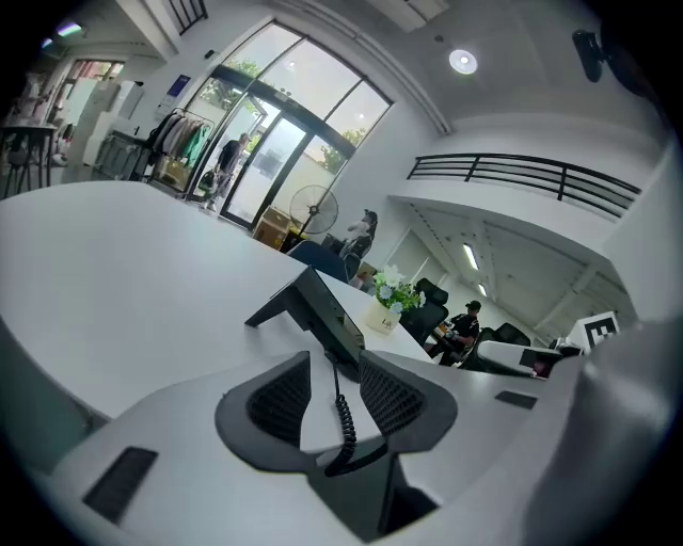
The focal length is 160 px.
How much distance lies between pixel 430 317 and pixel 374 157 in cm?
343.1

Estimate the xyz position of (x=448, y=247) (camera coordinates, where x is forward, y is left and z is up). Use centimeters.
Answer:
(421.4, -327.0, 73.9)

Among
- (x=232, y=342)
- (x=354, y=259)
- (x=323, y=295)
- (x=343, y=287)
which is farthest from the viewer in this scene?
(x=354, y=259)

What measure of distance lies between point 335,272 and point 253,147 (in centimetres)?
325.4

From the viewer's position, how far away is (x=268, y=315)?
0.220 m

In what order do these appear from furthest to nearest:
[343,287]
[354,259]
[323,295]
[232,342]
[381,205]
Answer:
[381,205], [354,259], [343,287], [323,295], [232,342]

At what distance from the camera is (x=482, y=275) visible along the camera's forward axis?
3749 millimetres

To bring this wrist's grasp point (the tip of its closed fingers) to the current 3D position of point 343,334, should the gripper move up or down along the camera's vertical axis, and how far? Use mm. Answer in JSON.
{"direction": "down", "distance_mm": 46}

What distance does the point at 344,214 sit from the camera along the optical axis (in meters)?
3.437

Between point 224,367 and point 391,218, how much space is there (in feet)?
13.794

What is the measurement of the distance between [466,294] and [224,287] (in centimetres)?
650.9

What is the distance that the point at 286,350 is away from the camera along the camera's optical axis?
227mm

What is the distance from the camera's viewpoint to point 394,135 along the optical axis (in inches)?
116.13

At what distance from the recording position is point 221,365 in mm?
145

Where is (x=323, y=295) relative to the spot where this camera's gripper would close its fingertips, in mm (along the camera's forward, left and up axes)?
(173, 34, 12)

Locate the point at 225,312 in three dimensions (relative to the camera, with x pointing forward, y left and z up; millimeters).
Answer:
(216, 174, -62)

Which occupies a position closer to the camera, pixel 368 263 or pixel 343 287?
pixel 343 287

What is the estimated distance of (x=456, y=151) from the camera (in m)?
2.447

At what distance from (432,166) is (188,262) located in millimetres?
4178

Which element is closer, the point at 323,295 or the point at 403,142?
the point at 323,295

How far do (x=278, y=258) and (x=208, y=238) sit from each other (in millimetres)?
243

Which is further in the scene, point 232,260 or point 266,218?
point 266,218

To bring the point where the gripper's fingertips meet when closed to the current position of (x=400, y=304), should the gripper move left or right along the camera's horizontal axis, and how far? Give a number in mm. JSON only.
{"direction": "right", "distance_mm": 159}

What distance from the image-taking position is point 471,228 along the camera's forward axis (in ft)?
8.709

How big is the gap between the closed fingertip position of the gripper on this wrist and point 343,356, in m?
0.139

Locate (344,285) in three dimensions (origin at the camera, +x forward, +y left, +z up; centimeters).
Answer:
(74.5, -2.6, -5.8)

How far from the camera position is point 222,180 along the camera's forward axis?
2451 millimetres
